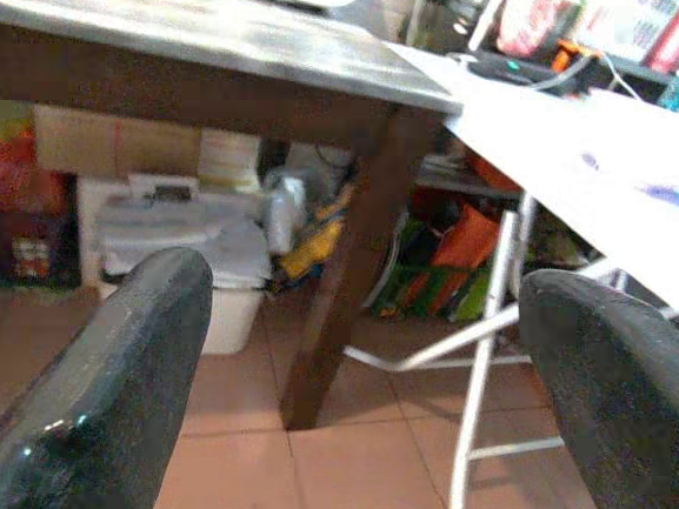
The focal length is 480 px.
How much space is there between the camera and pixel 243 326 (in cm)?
103.0

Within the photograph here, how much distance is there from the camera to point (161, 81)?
482 millimetres

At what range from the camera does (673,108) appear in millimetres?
1058

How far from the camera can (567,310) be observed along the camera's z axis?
86mm

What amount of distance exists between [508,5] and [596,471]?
91.9 centimetres

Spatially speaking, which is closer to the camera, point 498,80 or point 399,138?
point 399,138

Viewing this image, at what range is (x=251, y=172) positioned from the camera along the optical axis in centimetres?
114.0

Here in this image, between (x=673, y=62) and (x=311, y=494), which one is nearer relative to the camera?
(x=311, y=494)

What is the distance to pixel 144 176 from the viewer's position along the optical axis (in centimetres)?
97.9

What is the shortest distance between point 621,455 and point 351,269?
67.3cm

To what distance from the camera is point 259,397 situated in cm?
101.9

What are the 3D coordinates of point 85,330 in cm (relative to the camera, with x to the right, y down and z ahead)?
(-3.6, 1.1, 6.8)

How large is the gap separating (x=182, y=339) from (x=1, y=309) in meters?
1.17

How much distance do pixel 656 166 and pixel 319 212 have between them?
728mm

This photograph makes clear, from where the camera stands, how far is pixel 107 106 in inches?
19.19

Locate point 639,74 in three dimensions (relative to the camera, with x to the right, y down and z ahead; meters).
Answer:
(0.658, -0.395, 1.040)

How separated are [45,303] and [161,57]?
83.2 cm

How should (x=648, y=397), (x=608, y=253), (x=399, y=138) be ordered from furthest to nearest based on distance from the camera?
1. (x=399, y=138)
2. (x=608, y=253)
3. (x=648, y=397)

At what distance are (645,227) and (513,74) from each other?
52.2 centimetres

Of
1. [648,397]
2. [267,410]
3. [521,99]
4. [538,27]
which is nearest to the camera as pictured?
[648,397]

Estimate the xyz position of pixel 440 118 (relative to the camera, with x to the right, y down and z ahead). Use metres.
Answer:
(0.127, -0.170, 0.594)

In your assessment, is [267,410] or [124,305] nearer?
[124,305]

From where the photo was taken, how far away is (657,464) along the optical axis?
63 millimetres
